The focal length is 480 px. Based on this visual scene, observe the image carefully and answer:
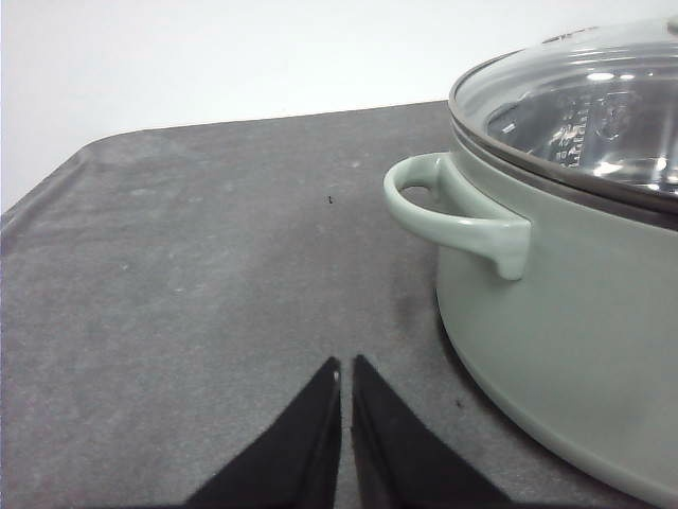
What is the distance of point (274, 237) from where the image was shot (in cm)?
43.2

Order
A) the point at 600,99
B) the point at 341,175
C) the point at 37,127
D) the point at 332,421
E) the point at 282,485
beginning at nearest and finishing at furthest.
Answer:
the point at 282,485 < the point at 332,421 < the point at 600,99 < the point at 341,175 < the point at 37,127

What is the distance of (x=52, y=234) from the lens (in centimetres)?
47.2

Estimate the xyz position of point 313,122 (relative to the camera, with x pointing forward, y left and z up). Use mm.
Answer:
(703, 58, 192)

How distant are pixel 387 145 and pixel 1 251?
1.381 ft

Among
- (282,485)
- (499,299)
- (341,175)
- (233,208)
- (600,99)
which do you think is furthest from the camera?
(341,175)

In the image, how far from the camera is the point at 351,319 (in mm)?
328

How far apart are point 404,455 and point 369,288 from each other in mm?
274

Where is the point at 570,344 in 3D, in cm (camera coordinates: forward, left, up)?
(17.4, -7.8, -3.3)

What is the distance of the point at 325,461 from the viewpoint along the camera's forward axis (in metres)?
0.092

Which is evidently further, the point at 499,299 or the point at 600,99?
the point at 600,99

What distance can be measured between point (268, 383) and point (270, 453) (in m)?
0.213

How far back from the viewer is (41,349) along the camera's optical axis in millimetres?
331

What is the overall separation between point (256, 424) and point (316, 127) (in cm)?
50.0

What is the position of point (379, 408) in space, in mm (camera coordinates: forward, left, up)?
(97, -5, -31)

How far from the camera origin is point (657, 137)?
1.026 ft

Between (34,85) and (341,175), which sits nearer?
(341,175)

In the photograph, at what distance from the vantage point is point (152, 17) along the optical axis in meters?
0.648

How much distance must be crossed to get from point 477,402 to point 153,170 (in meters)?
0.497

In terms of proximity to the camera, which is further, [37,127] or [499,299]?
[37,127]

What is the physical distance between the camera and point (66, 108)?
707 mm

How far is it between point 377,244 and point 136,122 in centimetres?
50.4

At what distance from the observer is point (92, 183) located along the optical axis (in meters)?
0.578
